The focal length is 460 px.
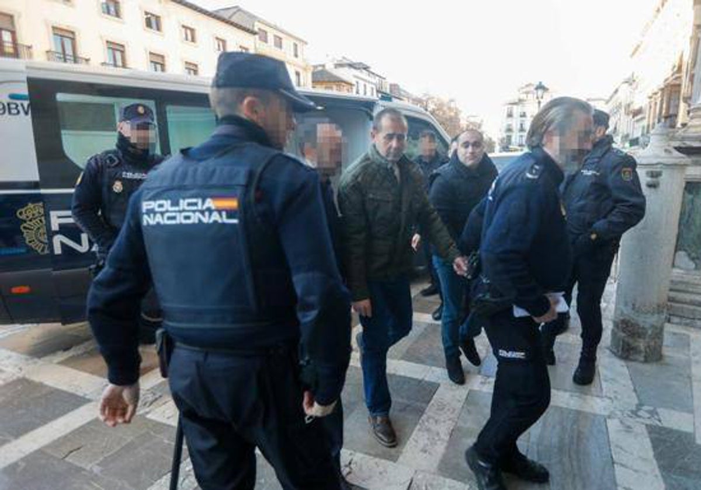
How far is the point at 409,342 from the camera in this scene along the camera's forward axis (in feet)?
14.2

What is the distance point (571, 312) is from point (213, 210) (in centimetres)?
480

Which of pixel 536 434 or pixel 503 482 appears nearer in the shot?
pixel 503 482

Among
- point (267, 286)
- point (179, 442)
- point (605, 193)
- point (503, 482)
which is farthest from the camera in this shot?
point (605, 193)

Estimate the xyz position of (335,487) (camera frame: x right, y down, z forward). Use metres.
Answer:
(-0.05, 0.84, 1.58)

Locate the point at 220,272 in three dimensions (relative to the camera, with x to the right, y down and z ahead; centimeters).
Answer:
(-38, 8, 134)

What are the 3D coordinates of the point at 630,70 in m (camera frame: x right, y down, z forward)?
(47.48, -29.66, 77.31)

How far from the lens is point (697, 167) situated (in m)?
4.47

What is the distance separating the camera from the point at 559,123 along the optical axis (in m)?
2.07

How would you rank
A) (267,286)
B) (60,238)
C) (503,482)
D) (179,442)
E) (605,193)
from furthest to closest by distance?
(60,238) → (605,193) → (503,482) → (179,442) → (267,286)

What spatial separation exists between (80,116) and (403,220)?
9.99ft

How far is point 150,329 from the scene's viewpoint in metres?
4.53

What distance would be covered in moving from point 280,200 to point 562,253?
1.44 metres

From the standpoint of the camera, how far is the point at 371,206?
8.69 feet

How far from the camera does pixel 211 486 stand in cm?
154

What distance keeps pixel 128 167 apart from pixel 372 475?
279cm

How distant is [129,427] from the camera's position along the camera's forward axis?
304 cm

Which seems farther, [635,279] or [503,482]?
[635,279]

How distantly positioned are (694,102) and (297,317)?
240 inches

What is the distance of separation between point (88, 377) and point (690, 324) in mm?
5573

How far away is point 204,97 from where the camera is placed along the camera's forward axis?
4.50 metres

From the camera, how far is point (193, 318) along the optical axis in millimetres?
1407

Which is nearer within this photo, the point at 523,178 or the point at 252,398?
the point at 252,398
